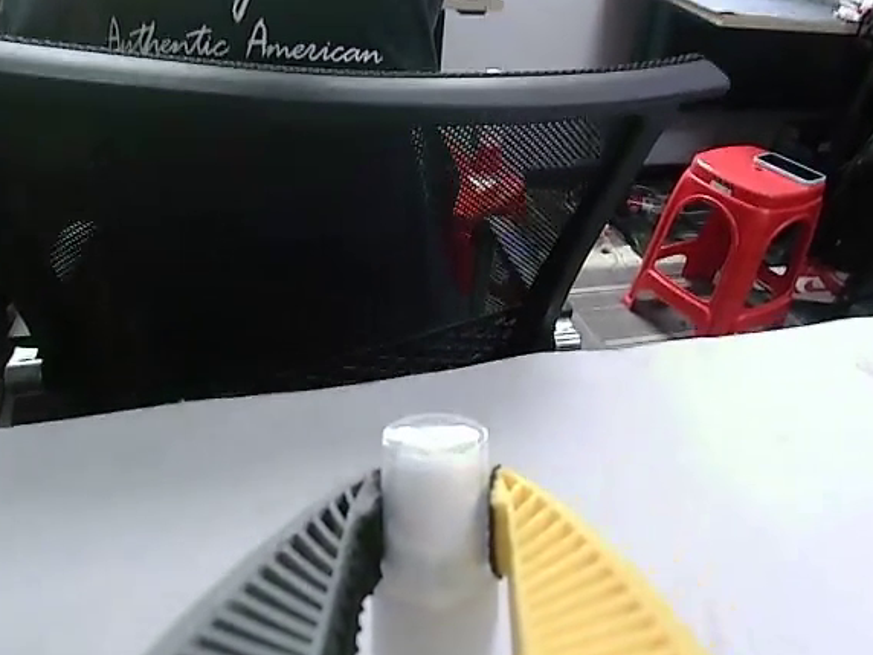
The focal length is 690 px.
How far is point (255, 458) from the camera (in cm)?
37.4
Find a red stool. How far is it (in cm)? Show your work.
Pixel: (744, 234)
Edges: (662, 213), (804, 273)
Size in pixels = √((804 − 662)² + (273 − 213)²) = 154 px
True size ≈ 36.7 cm
Distance from the camera = focal length × true size ÷ size in pixels = 690 × 36.7 ÷ 154 = 164.4 cm
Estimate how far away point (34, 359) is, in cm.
57.7
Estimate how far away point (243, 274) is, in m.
0.507
